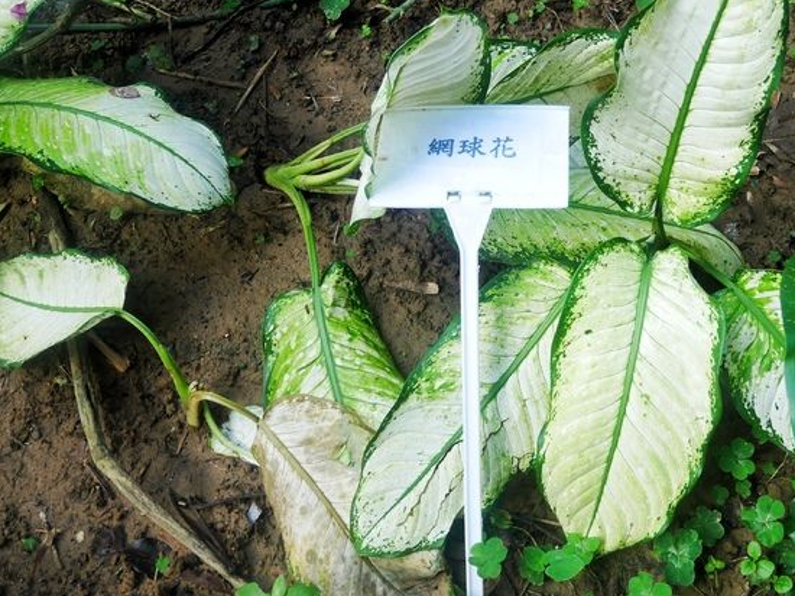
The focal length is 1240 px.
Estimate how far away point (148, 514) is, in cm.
70.7
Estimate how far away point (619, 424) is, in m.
0.641
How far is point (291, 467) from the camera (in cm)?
67.0
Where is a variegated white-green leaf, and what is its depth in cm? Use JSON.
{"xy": [629, 394], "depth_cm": 64.7}
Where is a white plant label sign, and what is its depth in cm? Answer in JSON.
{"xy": [469, 194], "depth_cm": 64.3}
